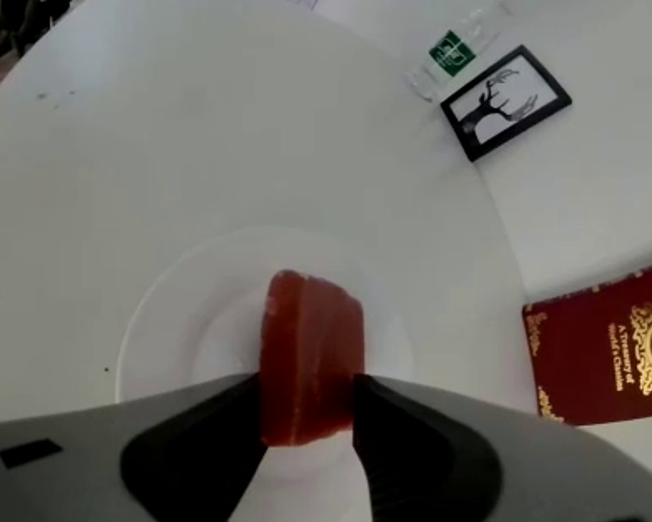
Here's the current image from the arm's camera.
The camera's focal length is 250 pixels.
<question>What distance is the surface at (178, 313) from the camera at in cm? Round it. Say it as you would aloud.</question>
<answer>nine centimetres</answer>
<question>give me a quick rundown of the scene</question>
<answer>A gripper with black fingertips is around a reddish block-shaped item over a white plate on a white table. Off to the right are a framed picture, a clear plastic bottle and a dark red book with gold decoration.</answer>
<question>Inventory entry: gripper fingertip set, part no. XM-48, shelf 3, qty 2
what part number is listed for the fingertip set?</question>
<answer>The fingertip set is listed as part number XM-48.</answer>
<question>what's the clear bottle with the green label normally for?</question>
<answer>Holding a drink, such as water.</answer>
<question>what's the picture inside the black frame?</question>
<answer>It shows a dark silhouette of a deer with antlers on a white background.</answer>
<question>What's the depth of the small white plate at (167, 333) in this frame in cm? Round it. Say it as you would aloud.</question>
<answer>nine centimetres</answer>
<question>what depth is the surface at (130, 105) at
Measure in cm. Round it. Say it as you would aloud.</question>
<answer>eleven centimetres</answer>
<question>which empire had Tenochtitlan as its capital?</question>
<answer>The Aztec Empire.</answer>
